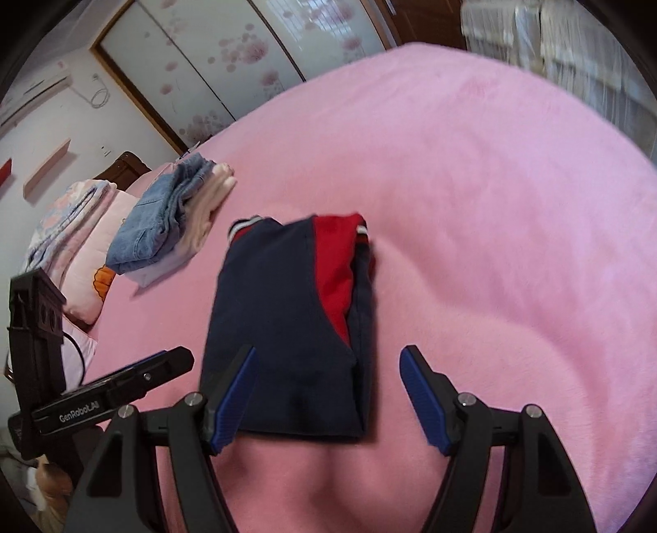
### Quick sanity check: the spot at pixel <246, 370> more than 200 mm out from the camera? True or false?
false

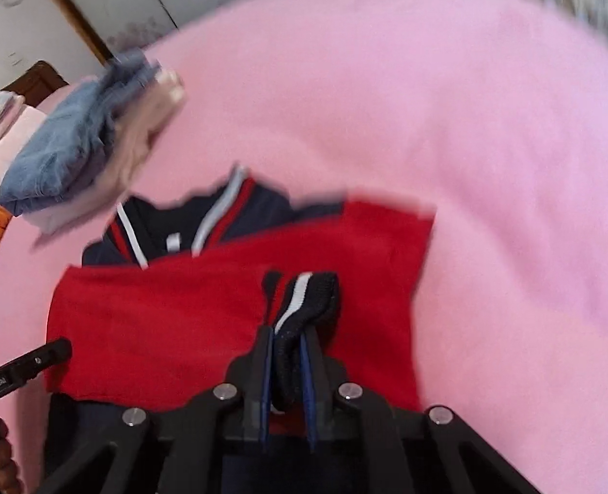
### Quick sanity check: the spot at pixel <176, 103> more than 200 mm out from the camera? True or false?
true

